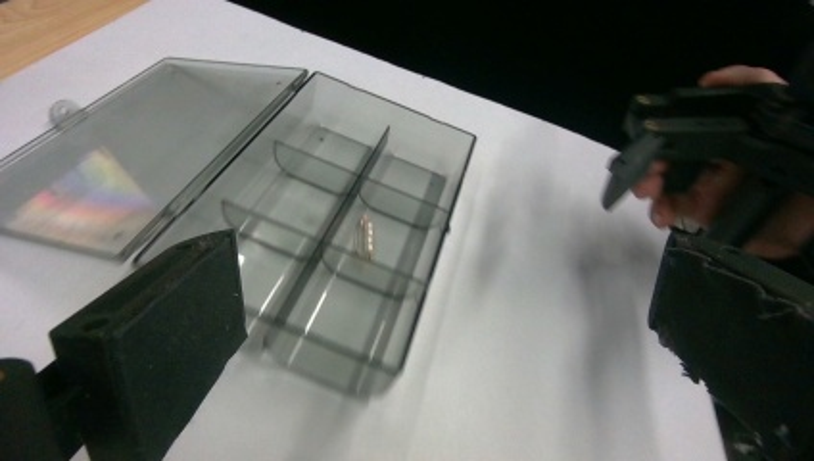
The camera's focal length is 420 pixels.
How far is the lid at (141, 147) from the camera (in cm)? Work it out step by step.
Physical span ≈ 18.0 cm
Opposite edges: (25, 239), (245, 66)
Apparent span = √((245 - 25)² + (239 - 66)²) = 280 px
Distance from the camera = focal length × physical span / apparent span = 420 × 18.0 / 280 = 27.0 cm
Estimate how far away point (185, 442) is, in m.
0.18
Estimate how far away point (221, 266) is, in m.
0.08
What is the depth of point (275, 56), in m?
0.37
